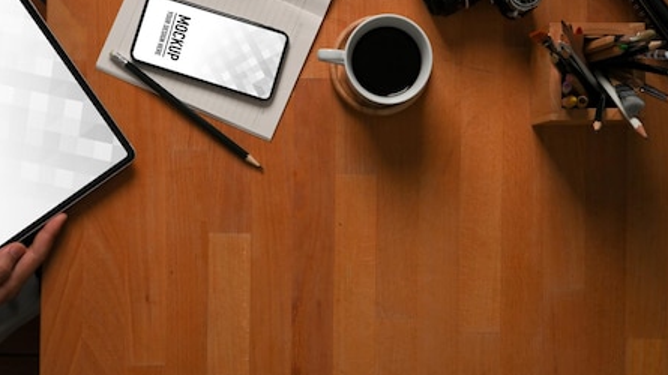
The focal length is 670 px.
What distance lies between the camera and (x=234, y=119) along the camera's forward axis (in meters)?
0.69

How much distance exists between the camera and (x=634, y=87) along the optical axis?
2.10 ft

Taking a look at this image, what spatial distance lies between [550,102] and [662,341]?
0.28m

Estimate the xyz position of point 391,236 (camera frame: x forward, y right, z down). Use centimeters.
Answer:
(70, 6, 5)

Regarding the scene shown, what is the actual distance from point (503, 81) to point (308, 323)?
0.32 metres

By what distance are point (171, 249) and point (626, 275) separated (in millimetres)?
469

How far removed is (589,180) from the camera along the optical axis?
71 cm

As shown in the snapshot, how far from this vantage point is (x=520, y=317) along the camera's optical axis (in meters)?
0.71

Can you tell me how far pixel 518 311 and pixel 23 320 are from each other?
633 millimetres

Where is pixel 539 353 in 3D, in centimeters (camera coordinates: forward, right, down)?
(71, 21, 17)

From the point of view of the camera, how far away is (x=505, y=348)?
71cm

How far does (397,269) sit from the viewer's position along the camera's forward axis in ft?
2.29

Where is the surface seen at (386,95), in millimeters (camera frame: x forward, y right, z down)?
(640, 49, -88)

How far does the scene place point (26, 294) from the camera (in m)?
0.86

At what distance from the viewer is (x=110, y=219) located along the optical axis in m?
0.68

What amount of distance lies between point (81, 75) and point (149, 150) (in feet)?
0.33

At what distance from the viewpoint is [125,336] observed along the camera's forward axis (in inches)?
26.7

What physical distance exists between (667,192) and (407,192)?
0.27 m
